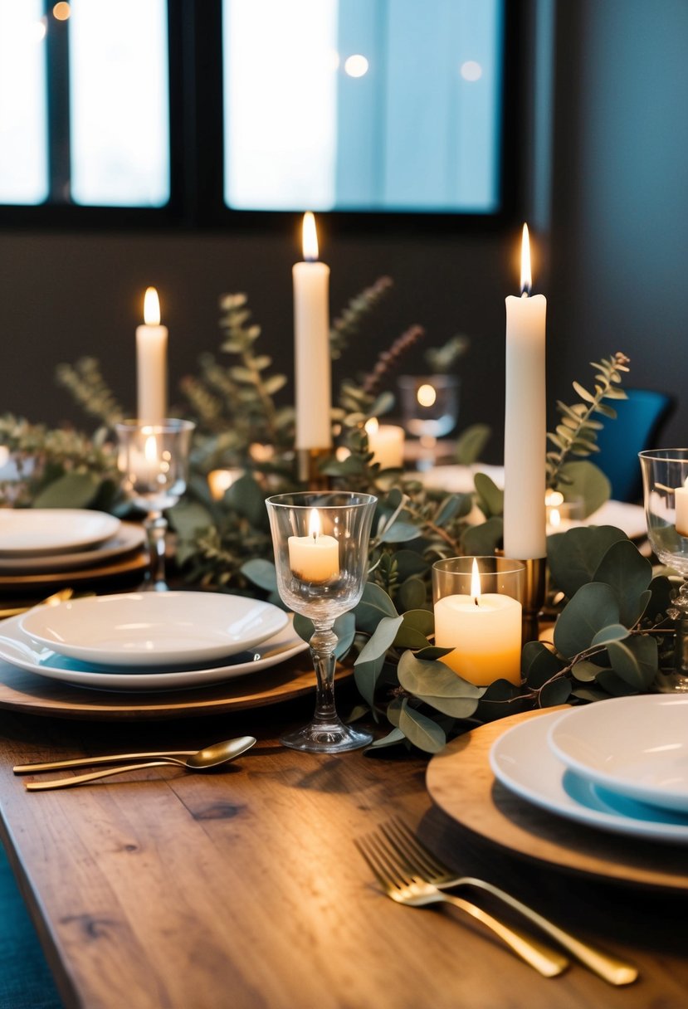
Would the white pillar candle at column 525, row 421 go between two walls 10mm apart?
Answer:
No.
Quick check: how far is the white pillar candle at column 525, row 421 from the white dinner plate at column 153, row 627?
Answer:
Approximately 342mm.
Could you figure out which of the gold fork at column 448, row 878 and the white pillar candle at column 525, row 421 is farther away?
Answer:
The white pillar candle.
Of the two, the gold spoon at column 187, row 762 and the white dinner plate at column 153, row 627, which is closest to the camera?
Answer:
The gold spoon, I think.
